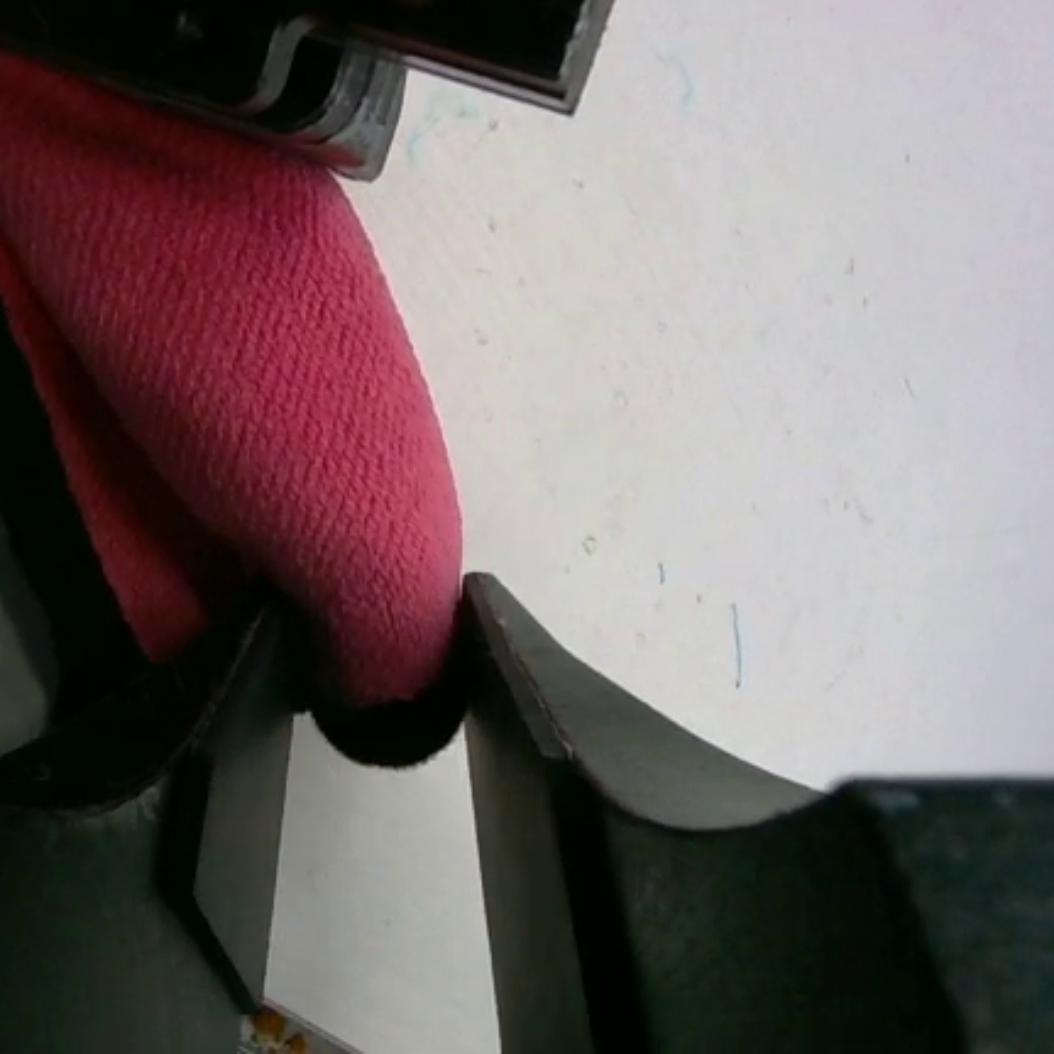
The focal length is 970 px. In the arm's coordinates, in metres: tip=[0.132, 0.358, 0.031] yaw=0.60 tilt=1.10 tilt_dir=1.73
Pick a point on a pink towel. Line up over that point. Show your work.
Pink towel: pixel (187, 282)
Going straight down, the gripper lands at: (375, 598)
Offset right in the image ≈ -0.039 m
Offset up in the image ≈ 0.041 m
Image right, in the arm's axes = (cos(yaw), sin(yaw)) = (cos(0.60), sin(0.60)) = (0.825, 0.565)
Image up, in the arm's axes = (-sin(yaw), cos(yaw)) = (-0.565, 0.825)
Move = offset right · image right + offset up · image up = -0.039 · (0.825, 0.565) + 0.041 · (-0.565, 0.825) = (-0.055, 0.012) m
Goal = tip + move = (0.132, 0.358) + (-0.055, 0.012) = (0.077, 0.370) m
Distance to move = √((-0.055)² + 0.012²) = 0.056 m
Already lined up (within 0.02 m)? 0.056 ≥ 0.02, so no
